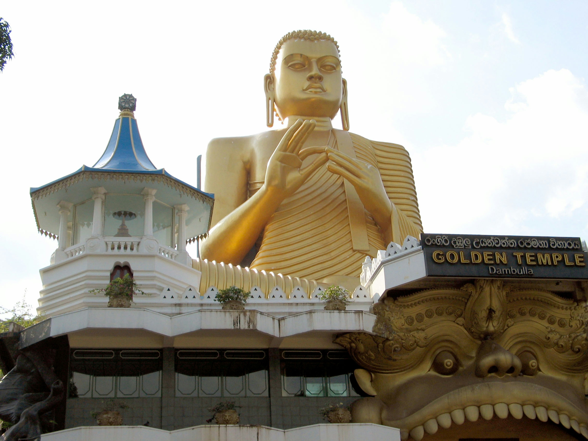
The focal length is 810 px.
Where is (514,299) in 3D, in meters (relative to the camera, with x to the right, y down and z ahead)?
(3.83, 1.38, 14.15)

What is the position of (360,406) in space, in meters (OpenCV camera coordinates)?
(1.09, 3.05, 13.30)

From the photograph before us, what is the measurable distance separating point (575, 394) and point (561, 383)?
312mm

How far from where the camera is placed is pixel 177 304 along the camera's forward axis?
1362 cm

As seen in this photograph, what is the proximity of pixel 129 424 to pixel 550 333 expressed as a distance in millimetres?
7313

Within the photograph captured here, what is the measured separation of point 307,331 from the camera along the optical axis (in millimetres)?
13117

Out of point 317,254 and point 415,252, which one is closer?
point 415,252

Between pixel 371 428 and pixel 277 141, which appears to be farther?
pixel 277 141

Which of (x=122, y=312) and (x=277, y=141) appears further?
(x=277, y=141)

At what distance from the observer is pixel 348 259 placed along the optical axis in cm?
1855

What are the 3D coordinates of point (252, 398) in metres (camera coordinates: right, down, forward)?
(-0.68, 2.91, 13.27)

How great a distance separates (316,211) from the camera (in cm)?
1950

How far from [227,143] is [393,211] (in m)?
5.06

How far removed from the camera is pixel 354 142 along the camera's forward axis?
21.4 meters

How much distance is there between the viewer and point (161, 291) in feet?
47.1

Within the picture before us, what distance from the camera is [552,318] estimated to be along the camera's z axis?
14297mm

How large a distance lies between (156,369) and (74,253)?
9.62 feet

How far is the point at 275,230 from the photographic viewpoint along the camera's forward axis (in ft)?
62.7

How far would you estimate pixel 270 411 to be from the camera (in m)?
13.1

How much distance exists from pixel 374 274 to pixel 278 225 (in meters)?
5.15

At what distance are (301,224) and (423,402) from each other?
666cm
